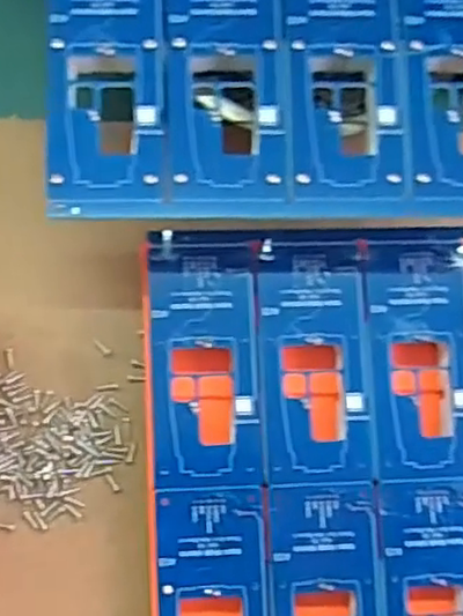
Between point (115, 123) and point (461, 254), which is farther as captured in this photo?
point (461, 254)

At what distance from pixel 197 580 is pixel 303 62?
0.184 meters

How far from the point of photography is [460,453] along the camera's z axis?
0.911ft

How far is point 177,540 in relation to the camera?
0.856ft

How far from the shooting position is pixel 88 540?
0.277 metres

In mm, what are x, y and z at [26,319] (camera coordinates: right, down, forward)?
(-81, 6, 300)

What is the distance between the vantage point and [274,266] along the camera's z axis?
28.8 centimetres

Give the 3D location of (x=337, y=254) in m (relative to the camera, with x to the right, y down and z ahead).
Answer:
(0.040, -0.019, 0.291)

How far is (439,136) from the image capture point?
271 millimetres

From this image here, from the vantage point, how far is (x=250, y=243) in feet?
0.947

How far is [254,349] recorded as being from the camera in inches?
11.04

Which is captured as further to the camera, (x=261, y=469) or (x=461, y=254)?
(x=461, y=254)

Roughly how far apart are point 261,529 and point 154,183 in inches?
4.97

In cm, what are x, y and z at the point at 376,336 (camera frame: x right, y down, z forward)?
(5.4, 1.2, 28.5)

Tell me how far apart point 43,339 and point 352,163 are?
133 mm

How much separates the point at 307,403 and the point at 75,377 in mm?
91

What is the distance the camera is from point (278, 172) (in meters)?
0.264

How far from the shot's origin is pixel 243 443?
27.2 centimetres

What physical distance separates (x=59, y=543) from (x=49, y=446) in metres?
0.037

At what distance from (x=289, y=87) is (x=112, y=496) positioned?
161mm
